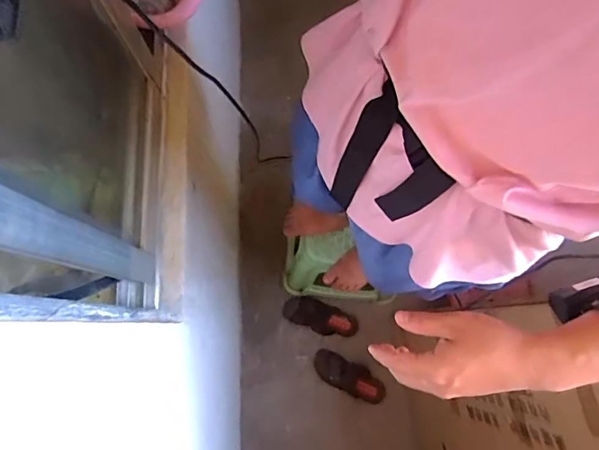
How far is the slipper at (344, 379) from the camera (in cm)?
172.5
